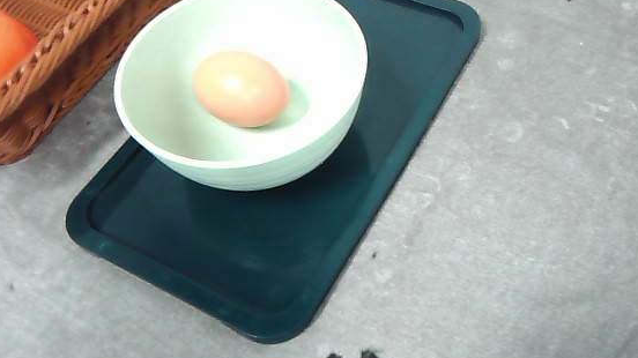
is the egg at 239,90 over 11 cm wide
no
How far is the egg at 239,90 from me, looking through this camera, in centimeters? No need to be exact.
29 cm
